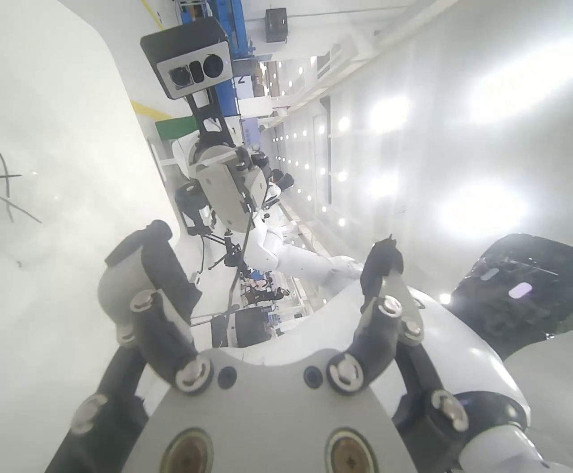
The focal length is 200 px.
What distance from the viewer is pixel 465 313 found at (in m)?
0.417

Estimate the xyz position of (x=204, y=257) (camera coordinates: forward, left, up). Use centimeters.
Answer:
(309.0, 110.5, -34.7)

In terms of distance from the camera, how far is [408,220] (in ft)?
14.262

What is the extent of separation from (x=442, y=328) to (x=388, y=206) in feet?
16.617

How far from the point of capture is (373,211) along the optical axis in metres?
5.134

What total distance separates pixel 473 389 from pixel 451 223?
4.439 meters

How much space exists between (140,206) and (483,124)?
453.1 cm

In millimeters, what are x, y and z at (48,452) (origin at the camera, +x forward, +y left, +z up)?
(242, 276, -263)

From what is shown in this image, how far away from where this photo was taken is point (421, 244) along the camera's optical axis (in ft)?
13.674

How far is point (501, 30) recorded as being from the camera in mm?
2666

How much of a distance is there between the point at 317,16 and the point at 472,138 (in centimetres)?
406.2

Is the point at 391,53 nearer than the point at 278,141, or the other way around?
the point at 391,53

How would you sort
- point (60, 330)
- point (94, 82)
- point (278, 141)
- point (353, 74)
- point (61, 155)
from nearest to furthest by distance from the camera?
point (60, 330), point (61, 155), point (94, 82), point (353, 74), point (278, 141)

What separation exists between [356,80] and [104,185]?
244.89 inches

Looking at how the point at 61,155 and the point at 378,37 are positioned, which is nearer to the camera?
the point at 61,155

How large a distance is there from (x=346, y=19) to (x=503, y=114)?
3.748 meters

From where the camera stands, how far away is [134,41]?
223.0 cm

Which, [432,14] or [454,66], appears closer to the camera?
[454,66]

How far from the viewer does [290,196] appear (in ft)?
25.574

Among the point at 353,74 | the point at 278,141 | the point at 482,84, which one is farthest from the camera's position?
the point at 278,141

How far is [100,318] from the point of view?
1.162ft

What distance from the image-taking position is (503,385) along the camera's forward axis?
0.285 metres

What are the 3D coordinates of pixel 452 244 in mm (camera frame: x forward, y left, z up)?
(3642, -3229, -171)
